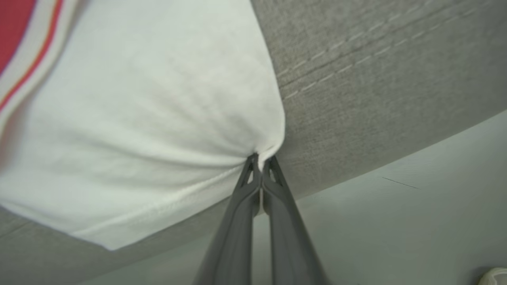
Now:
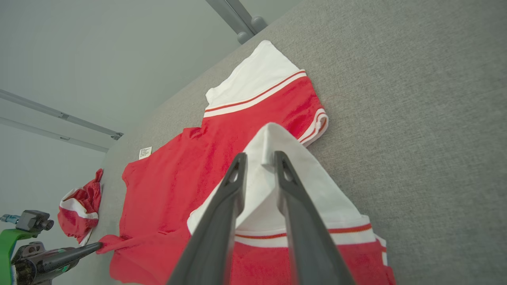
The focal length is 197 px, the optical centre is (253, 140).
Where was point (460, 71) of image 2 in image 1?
out of view
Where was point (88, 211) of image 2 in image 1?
out of view
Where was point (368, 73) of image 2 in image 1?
out of view
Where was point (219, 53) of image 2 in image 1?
out of view
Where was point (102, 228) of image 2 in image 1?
out of view
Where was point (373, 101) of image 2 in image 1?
out of view
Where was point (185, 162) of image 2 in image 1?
out of view
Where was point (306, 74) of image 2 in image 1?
out of view
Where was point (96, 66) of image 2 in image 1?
out of view
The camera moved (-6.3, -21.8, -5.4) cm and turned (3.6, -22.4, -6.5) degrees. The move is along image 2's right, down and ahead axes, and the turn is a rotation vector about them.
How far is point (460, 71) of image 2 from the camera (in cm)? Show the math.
Match in image 1: out of view, so can't triangulate
Depth ~ 13.2 cm
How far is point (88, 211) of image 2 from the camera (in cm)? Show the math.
Match in image 1: out of view, so can't triangulate
Depth ~ 47.1 cm
